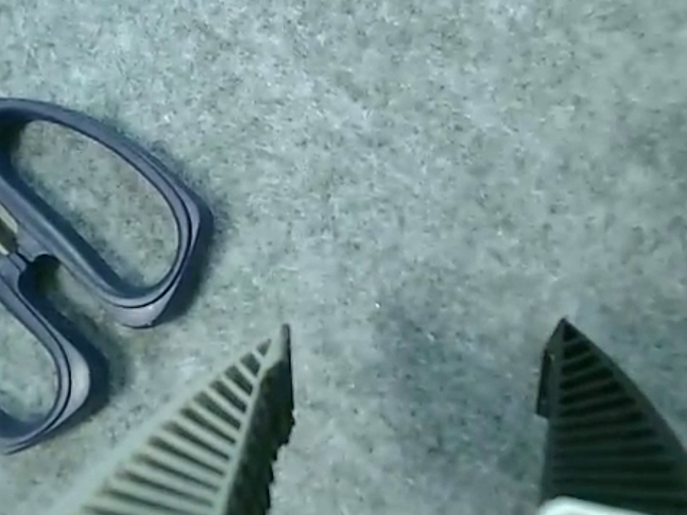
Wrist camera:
Between the spot at pixel (9, 308) and the spot at pixel (557, 485), the one that lies farther from the camera is the spot at pixel (9, 308).
From the lens, the spot at pixel (13, 505) is about 17.4 centimeters away.
The spot at pixel (214, 119) is at a depth of 15.1 centimeters.
Checking the spot at pixel (74, 281) against the spot at pixel (599, 0), the farther from the camera turns out to be the spot at pixel (74, 281).
By my estimate, the spot at pixel (86, 168) is 16.3 centimeters from the camera.
Measured in 3D, the distance from the spot at pixel (86, 168) to the spot at pixel (214, 119) is 3.8 centimeters.
